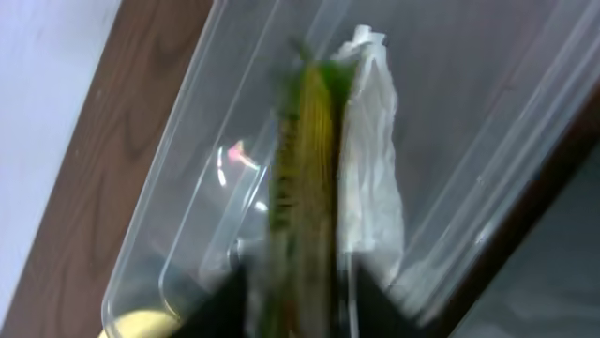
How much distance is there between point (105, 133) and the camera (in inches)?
12.70

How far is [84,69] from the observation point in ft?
1.013

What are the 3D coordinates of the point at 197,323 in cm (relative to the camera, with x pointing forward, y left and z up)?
(6.1, 2.0, -3.1)

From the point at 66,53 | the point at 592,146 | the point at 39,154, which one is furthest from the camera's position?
the point at 39,154

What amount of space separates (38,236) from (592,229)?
1.719 feet

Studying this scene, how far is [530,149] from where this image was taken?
0.558 ft

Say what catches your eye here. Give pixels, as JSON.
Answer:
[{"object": "green-and-orange wrapper", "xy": [304, 178]}, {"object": "white napkin", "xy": [370, 169]}]

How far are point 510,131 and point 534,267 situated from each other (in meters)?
0.078

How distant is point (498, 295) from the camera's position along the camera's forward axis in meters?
0.179

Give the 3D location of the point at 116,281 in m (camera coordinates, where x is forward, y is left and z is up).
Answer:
(0.166, 0.099, -0.062)

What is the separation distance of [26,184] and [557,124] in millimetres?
466

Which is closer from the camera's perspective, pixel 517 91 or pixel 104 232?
pixel 517 91

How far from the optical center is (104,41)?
1.014 feet

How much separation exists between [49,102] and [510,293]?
1.363 ft

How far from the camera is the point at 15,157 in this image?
30.3cm

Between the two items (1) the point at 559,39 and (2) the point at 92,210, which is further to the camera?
(2) the point at 92,210

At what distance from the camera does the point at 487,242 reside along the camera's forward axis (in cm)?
18.0

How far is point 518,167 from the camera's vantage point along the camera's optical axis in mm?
172
